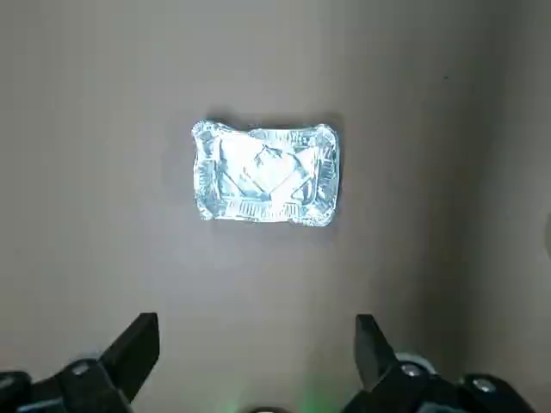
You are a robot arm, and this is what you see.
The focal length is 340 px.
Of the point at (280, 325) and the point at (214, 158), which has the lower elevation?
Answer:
The point at (280, 325).
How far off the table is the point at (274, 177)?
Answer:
2.1 cm.
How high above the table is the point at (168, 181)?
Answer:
0.0 cm.
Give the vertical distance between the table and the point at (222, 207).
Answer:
4.1 cm.
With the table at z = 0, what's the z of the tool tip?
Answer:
42.5 cm.
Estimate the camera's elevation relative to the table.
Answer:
56.7 cm.
